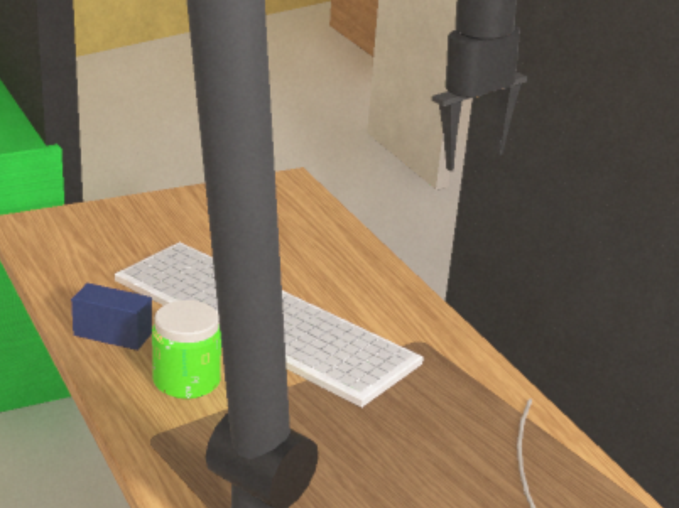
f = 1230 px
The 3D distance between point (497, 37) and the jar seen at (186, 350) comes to 0.51 m.
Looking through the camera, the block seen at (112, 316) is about 1.56 m away.
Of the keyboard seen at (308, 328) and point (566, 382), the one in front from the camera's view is the keyboard seen at (308, 328).
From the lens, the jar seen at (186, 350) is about 1.45 m away.
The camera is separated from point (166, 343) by 1.45 m.
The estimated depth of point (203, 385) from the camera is 1.48 m.
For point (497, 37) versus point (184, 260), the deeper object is point (184, 260).
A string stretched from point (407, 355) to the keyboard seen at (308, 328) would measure 0.14 m.
